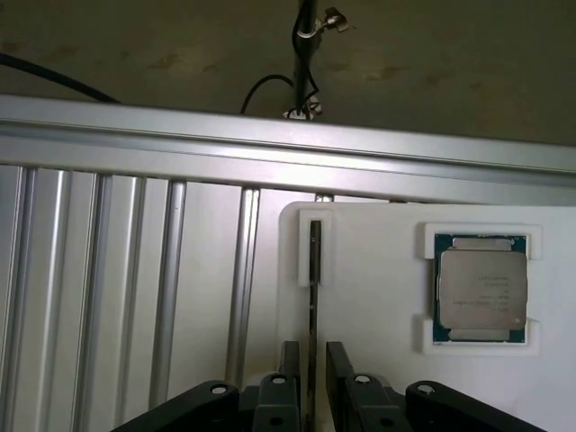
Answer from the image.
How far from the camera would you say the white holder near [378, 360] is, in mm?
It's 181mm away.
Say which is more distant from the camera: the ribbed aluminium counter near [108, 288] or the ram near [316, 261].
The ribbed aluminium counter is farther.
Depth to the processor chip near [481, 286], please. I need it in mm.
The depth is 169mm.
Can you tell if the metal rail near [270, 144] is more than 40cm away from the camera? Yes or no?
no
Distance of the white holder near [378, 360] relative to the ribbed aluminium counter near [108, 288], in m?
Roughly 0.147m in a straight line.
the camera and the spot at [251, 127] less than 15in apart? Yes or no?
yes
